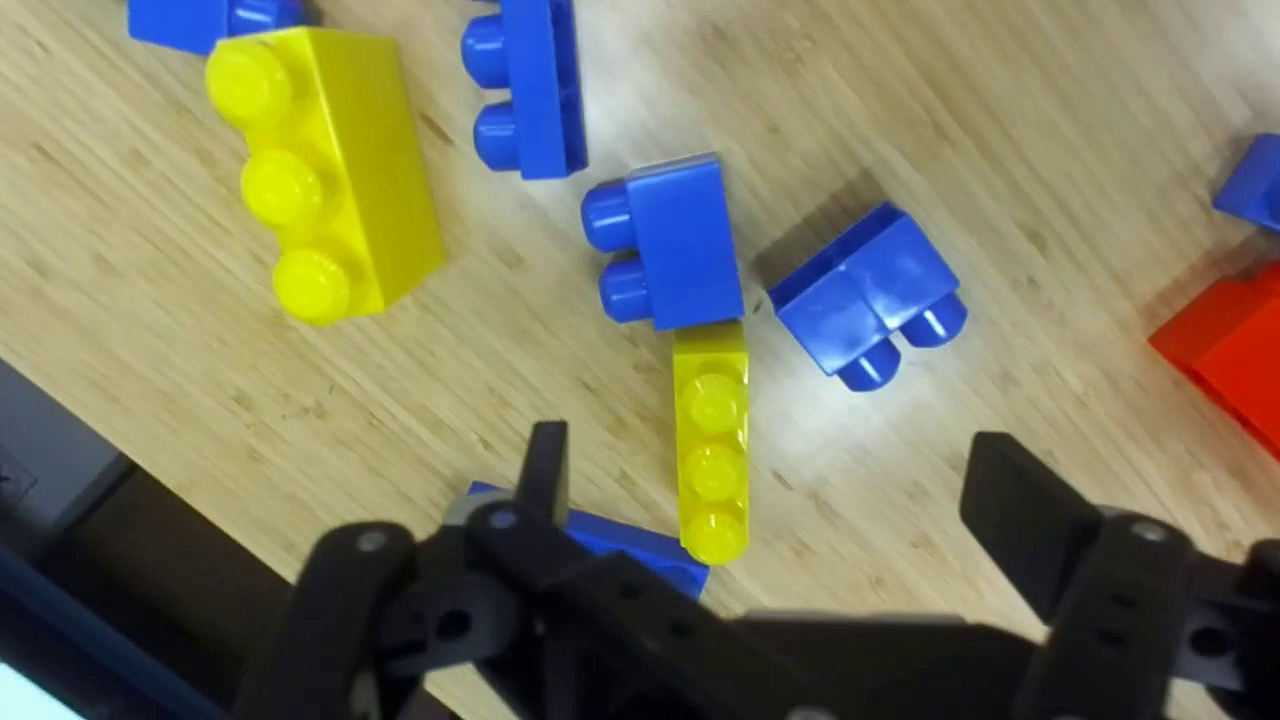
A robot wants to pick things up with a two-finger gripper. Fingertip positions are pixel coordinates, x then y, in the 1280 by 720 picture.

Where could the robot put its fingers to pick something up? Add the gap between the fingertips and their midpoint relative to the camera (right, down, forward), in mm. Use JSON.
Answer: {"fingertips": [[785, 356], [954, 235]], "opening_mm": 85, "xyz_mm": [97, -28, 315]}

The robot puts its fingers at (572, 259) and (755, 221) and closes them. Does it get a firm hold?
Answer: Yes

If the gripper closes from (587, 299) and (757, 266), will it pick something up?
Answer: Yes

